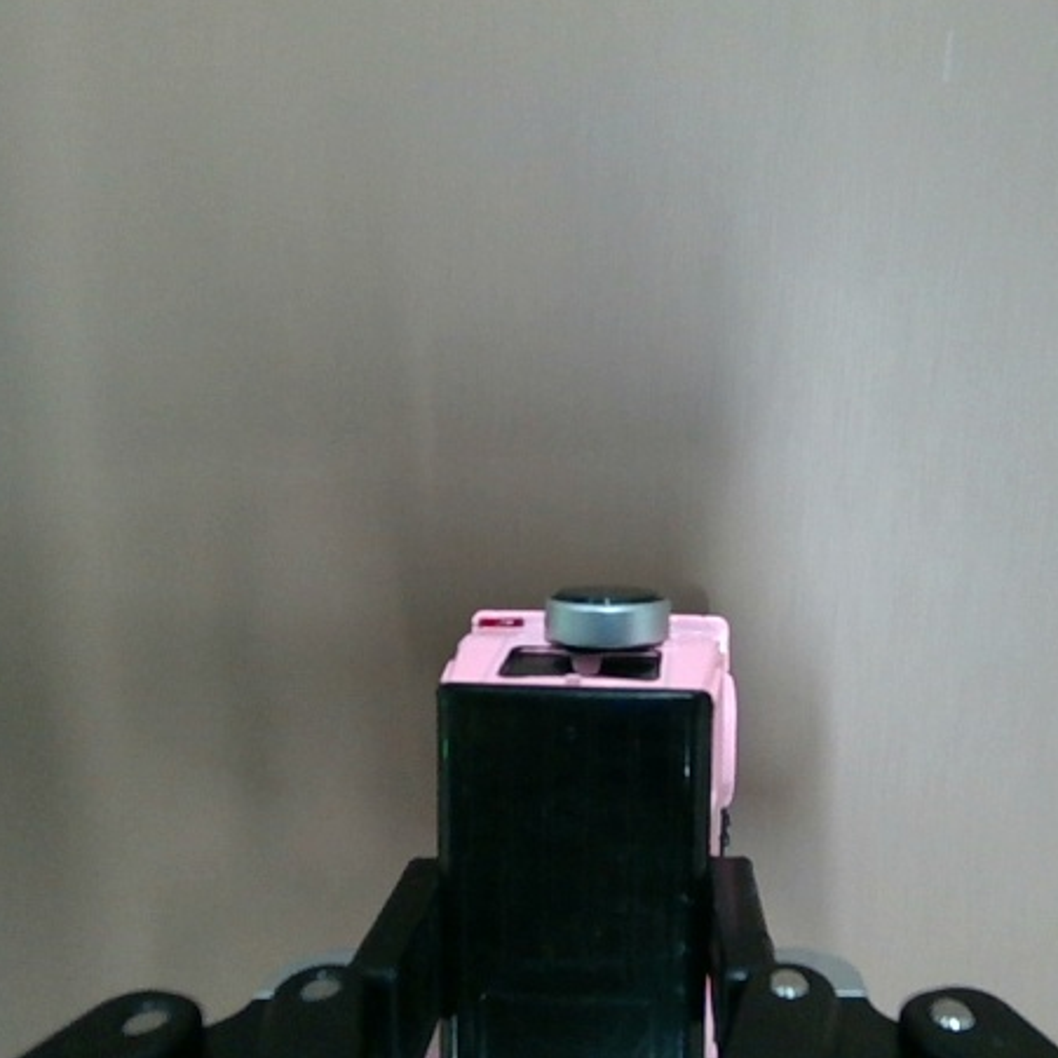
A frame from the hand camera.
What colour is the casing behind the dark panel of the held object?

pink

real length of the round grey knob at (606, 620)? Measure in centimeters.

1.9 cm.

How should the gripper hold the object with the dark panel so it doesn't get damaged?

gently, by its sides

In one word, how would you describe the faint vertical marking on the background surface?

streaky

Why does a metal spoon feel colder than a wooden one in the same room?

Metal conducts heat away from your hand faster than wood does.

